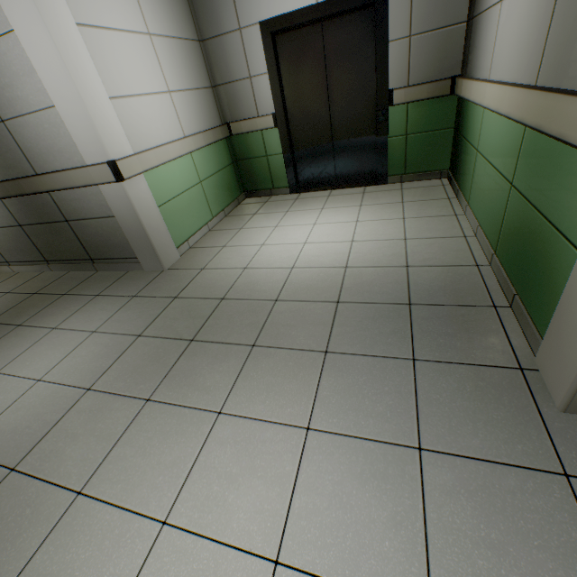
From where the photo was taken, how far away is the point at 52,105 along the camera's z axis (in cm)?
243

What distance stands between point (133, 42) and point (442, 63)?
10.8ft

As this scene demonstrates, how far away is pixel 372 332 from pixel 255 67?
389 centimetres

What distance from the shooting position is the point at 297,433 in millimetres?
1404

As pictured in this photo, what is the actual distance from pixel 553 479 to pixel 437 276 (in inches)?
55.0

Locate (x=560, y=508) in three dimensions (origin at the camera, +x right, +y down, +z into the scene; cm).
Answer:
(95, 77, 101)

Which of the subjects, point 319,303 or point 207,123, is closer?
point 319,303

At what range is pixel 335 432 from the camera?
1.37m

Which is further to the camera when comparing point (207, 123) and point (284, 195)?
point (284, 195)

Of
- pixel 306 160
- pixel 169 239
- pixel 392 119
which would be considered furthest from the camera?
pixel 306 160

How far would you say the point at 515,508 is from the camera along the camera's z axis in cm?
103

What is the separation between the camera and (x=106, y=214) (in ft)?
9.75

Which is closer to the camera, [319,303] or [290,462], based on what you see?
[290,462]

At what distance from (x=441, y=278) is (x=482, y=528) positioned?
1.57m

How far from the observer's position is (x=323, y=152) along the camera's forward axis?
14.1ft

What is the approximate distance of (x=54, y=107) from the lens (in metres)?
2.43

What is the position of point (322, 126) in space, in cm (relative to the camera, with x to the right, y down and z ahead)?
(48, -230, 411)

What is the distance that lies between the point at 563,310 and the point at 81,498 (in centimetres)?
232

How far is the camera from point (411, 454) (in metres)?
1.23

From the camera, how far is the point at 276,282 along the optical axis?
2.56m

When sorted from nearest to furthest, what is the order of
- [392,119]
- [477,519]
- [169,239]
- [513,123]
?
[477,519]
[513,123]
[169,239]
[392,119]

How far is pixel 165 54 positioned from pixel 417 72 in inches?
114

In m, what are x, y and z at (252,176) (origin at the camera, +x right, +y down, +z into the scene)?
(-0.58, -1.83, 4.71)
